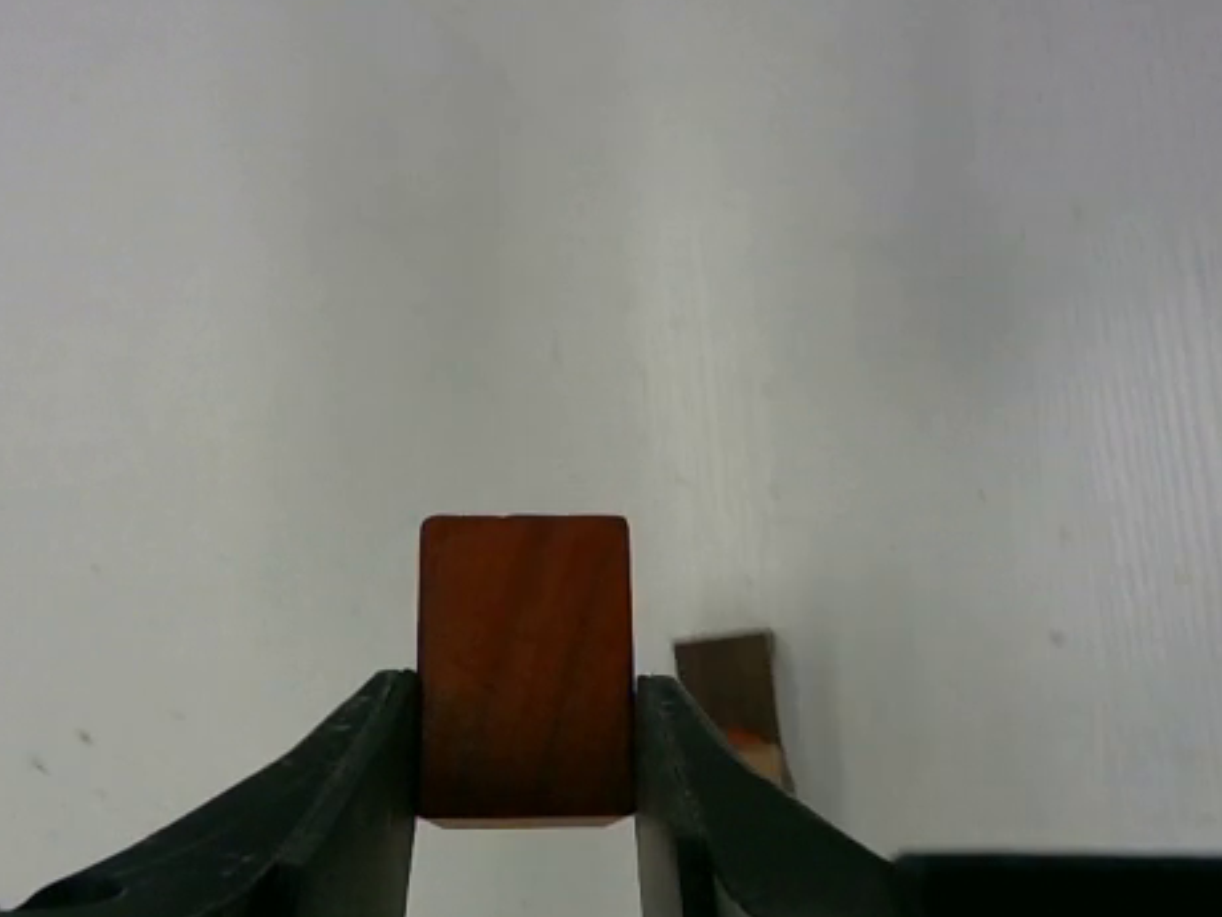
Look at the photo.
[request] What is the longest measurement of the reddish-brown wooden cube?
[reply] 4.4 cm
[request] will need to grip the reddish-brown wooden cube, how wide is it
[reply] 3.0 cm
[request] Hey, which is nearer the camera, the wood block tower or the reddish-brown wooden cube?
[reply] the reddish-brown wooden cube
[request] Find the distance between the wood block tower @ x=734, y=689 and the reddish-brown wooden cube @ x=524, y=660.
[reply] 21.3 cm
